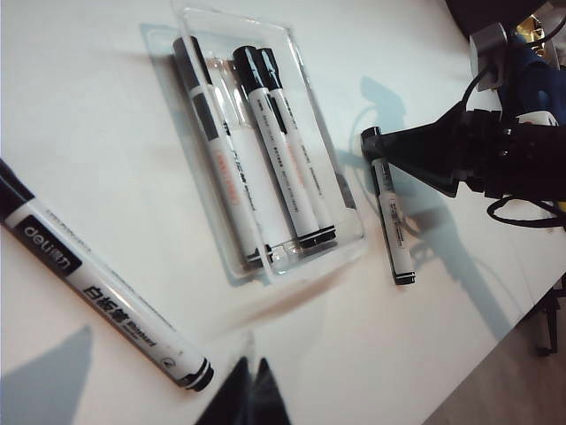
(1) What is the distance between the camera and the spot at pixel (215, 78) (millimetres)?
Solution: 258 millimetres.
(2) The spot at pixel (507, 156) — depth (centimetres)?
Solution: 29.6 centimetres.
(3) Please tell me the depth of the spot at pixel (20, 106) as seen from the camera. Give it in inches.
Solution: 7.1 inches.
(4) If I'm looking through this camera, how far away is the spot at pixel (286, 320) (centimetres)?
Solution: 25.1 centimetres.
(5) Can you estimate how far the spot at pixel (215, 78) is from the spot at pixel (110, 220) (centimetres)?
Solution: 11.6 centimetres.
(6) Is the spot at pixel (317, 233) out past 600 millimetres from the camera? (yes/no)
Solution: No.
